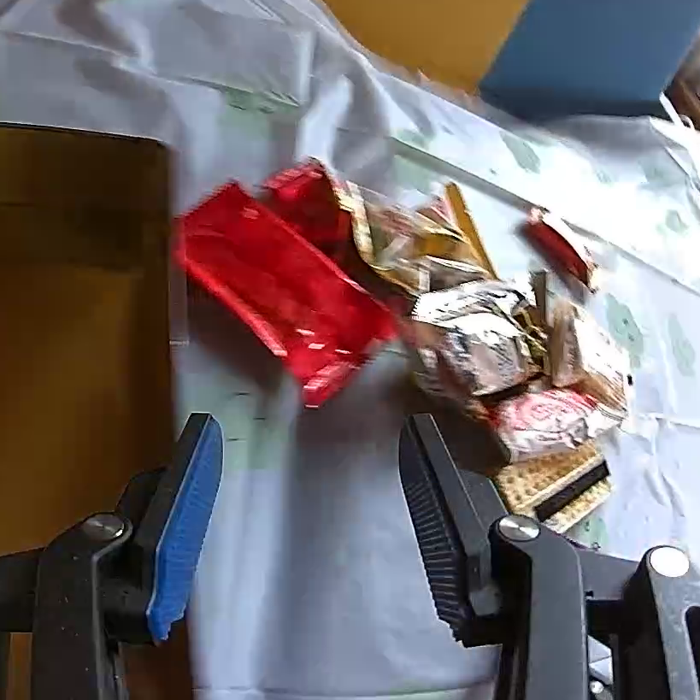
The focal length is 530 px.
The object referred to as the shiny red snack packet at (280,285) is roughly 11.4 cm long.
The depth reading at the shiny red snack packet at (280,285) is 24.2 cm.
